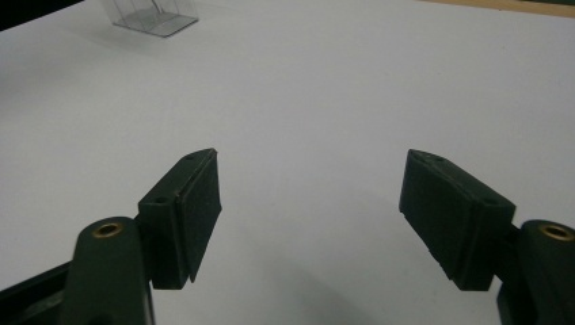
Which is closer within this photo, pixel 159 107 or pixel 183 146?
pixel 183 146

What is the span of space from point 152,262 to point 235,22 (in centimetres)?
35.8

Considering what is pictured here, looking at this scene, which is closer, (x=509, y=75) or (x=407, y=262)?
(x=407, y=262)

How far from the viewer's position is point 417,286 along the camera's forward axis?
0.442ft

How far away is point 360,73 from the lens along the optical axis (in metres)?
0.257

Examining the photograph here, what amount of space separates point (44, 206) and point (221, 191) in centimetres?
12.1

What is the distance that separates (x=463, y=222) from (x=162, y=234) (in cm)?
7.6

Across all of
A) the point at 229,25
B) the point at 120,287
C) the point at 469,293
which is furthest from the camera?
the point at 229,25

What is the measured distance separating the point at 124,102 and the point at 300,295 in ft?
0.774

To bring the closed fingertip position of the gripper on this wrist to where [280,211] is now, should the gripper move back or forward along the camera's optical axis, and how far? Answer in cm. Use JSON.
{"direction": "forward", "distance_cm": 5.9}

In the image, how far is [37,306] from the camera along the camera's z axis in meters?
0.060

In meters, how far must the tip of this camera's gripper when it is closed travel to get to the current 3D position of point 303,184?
0.070

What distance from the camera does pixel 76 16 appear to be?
1.481 feet

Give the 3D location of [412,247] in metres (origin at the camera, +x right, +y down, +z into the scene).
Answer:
(0.064, 0.042, 0.147)

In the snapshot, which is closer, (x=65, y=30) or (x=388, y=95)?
(x=388, y=95)

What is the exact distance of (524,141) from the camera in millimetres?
185

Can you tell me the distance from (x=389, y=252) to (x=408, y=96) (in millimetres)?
134

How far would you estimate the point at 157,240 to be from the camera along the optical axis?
72 millimetres

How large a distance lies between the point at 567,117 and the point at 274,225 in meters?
0.207

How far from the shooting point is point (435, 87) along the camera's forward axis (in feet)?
0.765

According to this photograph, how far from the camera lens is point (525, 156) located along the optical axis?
0.177 meters

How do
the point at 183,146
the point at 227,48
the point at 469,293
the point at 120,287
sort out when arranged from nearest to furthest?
the point at 120,287 < the point at 469,293 < the point at 183,146 < the point at 227,48

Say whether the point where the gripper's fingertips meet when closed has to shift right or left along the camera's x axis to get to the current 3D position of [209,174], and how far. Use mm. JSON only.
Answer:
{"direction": "left", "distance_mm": 34}

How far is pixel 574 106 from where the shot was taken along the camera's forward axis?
201 mm

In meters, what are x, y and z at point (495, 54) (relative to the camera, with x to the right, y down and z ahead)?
(0.182, -0.095, 0.254)

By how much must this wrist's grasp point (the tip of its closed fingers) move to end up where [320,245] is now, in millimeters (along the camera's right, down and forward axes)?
(9, 35, 41)

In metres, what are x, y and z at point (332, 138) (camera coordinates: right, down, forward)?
(0.033, -0.017, 0.207)
